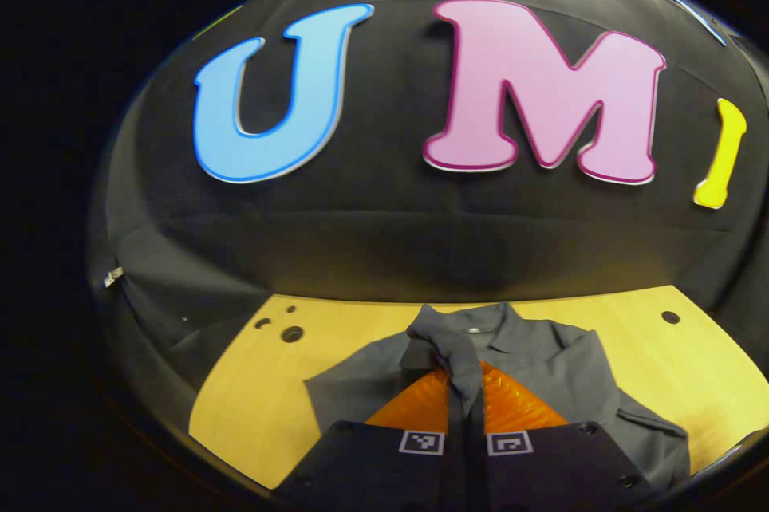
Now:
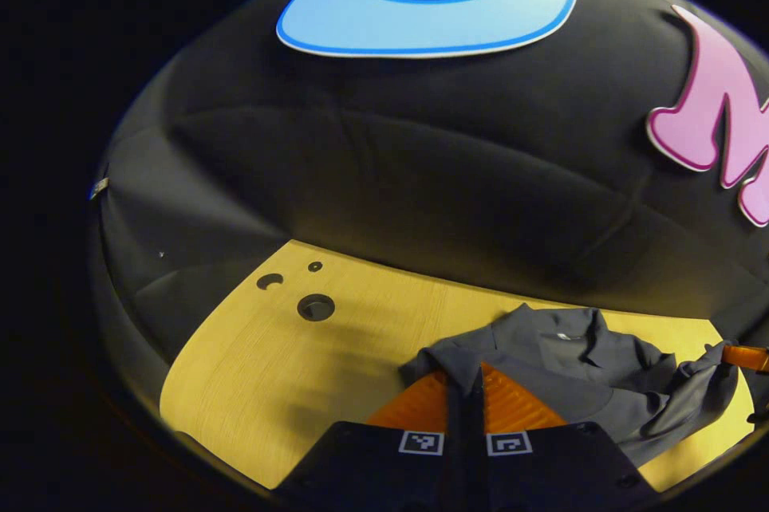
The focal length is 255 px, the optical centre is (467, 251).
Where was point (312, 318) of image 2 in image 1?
[291, 343]
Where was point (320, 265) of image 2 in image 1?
[294, 308]
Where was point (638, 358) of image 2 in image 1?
[556, 340]
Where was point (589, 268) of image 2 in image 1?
[467, 272]
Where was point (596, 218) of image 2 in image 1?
[437, 236]
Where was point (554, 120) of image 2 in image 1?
[364, 185]
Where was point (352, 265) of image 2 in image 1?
[315, 304]
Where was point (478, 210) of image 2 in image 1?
[359, 252]
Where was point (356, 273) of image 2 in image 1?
[318, 310]
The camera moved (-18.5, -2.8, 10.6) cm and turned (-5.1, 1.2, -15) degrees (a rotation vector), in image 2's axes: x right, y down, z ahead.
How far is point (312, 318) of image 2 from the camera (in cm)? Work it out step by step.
In image 1: (291, 343)
Lens distortion: too large to triangulate
Estimated depth: about 28.1 cm
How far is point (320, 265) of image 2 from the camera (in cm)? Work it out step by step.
In image 1: (294, 308)
Lens distortion: too large to triangulate
Estimated depth: about 37.5 cm
